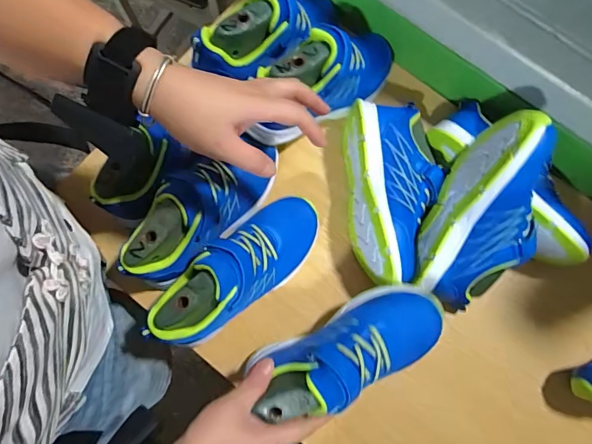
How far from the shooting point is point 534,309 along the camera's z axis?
0.513 metres

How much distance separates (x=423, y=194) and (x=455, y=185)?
3.8cm

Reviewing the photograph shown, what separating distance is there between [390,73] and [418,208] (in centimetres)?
22.2

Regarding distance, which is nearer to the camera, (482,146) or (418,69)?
(482,146)

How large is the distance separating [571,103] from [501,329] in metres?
0.275

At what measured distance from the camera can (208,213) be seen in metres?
0.457

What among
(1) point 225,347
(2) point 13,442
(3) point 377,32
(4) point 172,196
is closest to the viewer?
(2) point 13,442

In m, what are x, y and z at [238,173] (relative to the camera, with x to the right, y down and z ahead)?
(-0.068, -0.058, 0.485)

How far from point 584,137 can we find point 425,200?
0.644 ft

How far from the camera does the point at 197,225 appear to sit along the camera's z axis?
44.7cm

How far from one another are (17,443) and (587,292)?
597 millimetres

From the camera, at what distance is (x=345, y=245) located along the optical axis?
0.524 m

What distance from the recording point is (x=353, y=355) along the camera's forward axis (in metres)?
0.395

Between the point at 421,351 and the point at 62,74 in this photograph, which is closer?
the point at 62,74

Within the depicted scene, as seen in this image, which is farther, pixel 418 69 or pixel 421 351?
pixel 418 69

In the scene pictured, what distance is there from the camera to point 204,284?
1.361 feet

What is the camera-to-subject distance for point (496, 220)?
0.415 m

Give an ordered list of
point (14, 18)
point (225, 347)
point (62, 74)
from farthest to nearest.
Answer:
point (225, 347) > point (62, 74) > point (14, 18)

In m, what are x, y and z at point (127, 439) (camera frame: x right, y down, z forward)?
(-0.157, 0.202, 0.378)

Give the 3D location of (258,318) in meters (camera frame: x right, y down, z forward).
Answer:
(-0.047, 0.122, 0.515)

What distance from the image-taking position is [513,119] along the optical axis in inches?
16.37

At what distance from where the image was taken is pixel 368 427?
486 mm

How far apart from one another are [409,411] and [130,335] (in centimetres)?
36.6
